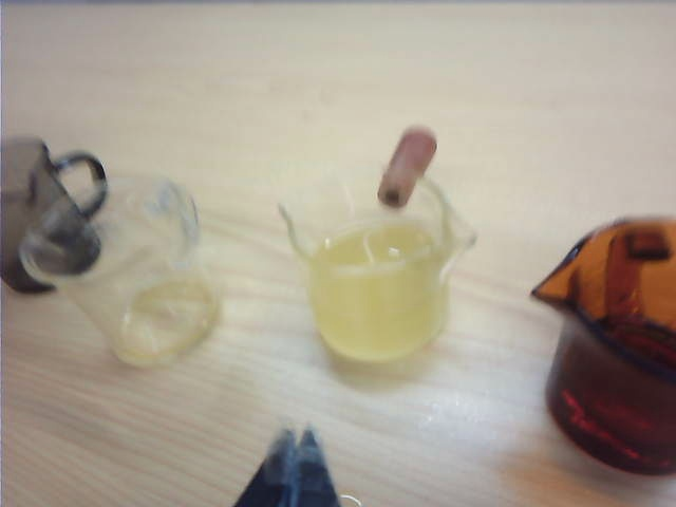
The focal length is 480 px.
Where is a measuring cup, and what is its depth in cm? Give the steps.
Position in the image: (378, 261)
Opposite edges: (307, 285), (472, 231)
Apparent size = sqrt((472 - 307)^2 + (285 - 231)^2) = 174 px
Physical size ≈ 8.7 cm
Depth = focal length * physical size / apparent size = 480 * 8.7 / 174 = 24.0 cm
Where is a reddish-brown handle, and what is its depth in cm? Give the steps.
Position in the image: (416, 147)
Opposite edges: (392, 159), (422, 174)
Apparent size = sqrt((422 - 392)^2 + (174 - 159)^2) = 34 px
Physical size ≈ 1.5 cm
Depth = focal length * physical size / apparent size = 480 * 1.5 / 34 = 21.2 cm
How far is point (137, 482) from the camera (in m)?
0.171
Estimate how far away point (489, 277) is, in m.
0.219
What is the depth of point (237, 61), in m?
0.446
